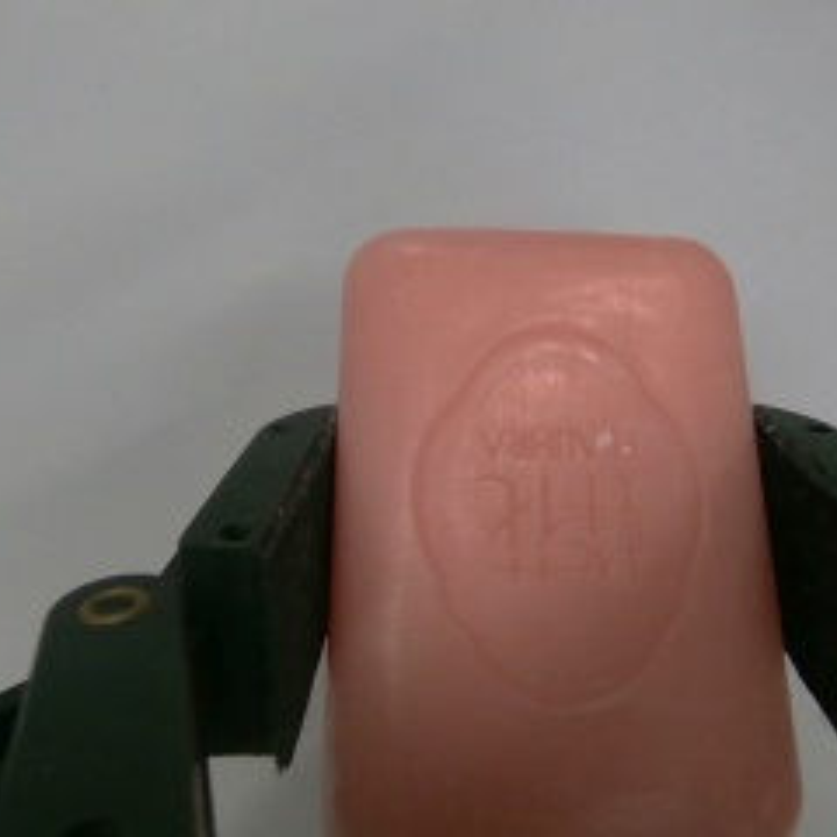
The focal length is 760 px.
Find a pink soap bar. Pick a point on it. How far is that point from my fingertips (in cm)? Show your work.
Where the fingertips would meet: at (525, 469), depth: about 11.4 cm
Pink soap bar: at (559, 699), depth: about 7.0 cm
Forward = object depth - fingertip depth = 7.0 - 11.4 = -4.4 cm
Right of the fingertips: about 0.0 cm
Down from the fingertips: about 1.9 cm
Straight-line distance = sqrt(forward^2 + right^2 + down^2) = sqrt((-4.4)^2 + 0.0^2 + 1.9^2) = 4.8 cm
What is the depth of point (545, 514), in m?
0.074
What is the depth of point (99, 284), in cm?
15.2
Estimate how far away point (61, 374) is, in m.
0.145
